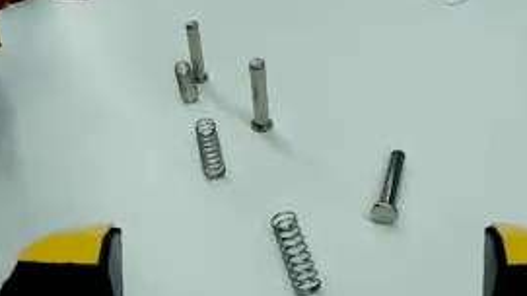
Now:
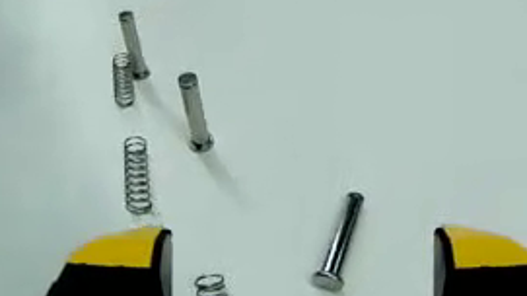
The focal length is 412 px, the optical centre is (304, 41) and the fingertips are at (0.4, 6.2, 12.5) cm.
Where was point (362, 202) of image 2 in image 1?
[404, 159]
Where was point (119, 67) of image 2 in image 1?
[181, 73]
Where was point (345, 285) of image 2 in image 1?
[398, 217]
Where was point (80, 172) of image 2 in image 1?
[154, 151]
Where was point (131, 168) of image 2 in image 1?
[204, 142]
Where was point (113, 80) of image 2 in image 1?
[177, 83]
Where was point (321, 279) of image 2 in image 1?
[379, 211]
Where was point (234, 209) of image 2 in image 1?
[298, 171]
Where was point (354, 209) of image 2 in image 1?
[399, 164]
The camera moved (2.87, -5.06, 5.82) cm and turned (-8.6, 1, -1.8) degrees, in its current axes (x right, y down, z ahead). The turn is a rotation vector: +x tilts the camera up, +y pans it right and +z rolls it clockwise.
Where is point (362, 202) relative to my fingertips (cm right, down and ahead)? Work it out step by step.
Same point in image 1: (404, 159)
Lens distortion: significant, but it mostly cancels in the depth
With the camera's turn undone = (404, 159) rotated by (8.6, -1, 1.8) degrees = (391, 97)
Parallax in y = 97 − 202 = -105 px
Pixels from centre = 97 − 41 = 56 px
Depth = (focal length × move down − pixels from centre × move ahead) / parallax = (412 × (-5.06) − 56 × 5.82) / (-105) = (-2084.72 − 325.92) / (-105) = -2410.64 / (-105) = 23.0 cm
Right of the camera ≈ 3.5 cm
Down from the camera ≈ 9.6 cm
Offset = (right, down, depth) − fingertips = (3.5, 9.6, 23.0) − (0.4, 6.2, 12.5) = (3.1, 3.4, 10.5) cm
Between the fingers? no
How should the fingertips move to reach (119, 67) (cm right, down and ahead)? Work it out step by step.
Same point in image 1: (181, 73)
Lens distortion: significant, but it mostly cancels in the depth
With the camera's turn undone = (181, 73) rotated by (8.6, -1, 1.8) degrees = (173, 7)
Parallax in y = 7 − 67 = -60 px
Pixels from centre = 7 − 41 = -34 px
Depth = (focal length × move down − pixels from centre × move ahead) / parallax = (412 × (-5.06) − (-34) × 5.82) / (-60) = (-2084.72 − (-197.88)) / (-60) = -1886.84 / (-60) = 31.4 cm
Right of the camera ≈ -15.1 cm
Down from the camera ≈ 2.1 cm
Offset = (right, down, depth) − fingertips = (-15.1, 2.1, 31.4) − (0.4, 6.2, 12.5) = (-15.5, -4.1, 18.9) cm
Between the fingers? no
